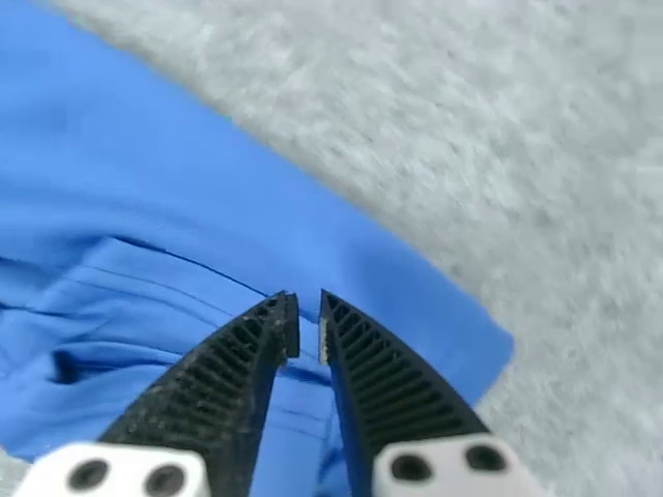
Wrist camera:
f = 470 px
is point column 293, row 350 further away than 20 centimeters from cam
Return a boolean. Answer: False
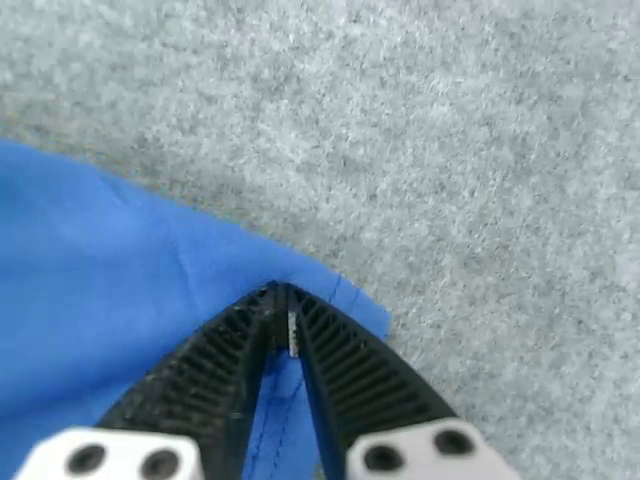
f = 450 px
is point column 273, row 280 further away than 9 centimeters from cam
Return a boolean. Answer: True
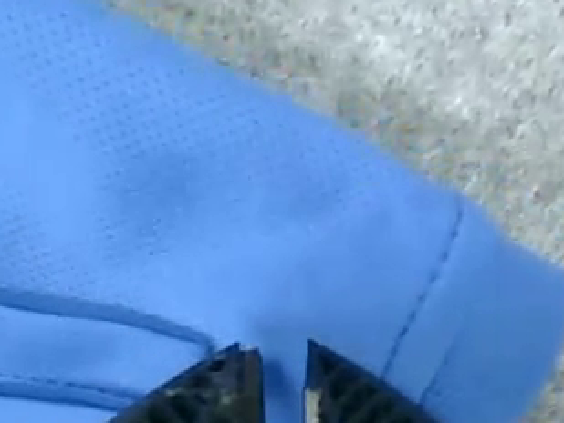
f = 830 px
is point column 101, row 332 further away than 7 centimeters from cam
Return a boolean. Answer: True
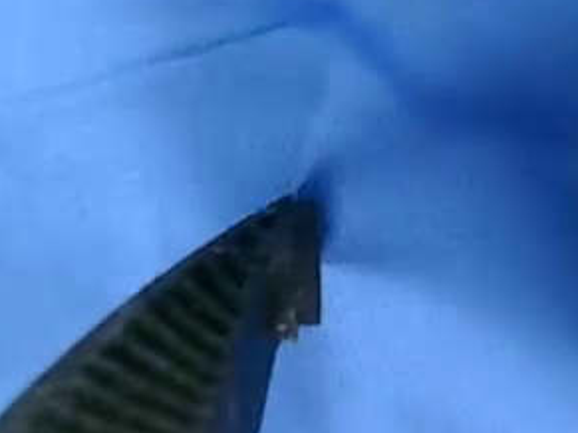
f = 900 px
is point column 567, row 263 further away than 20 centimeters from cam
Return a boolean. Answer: False
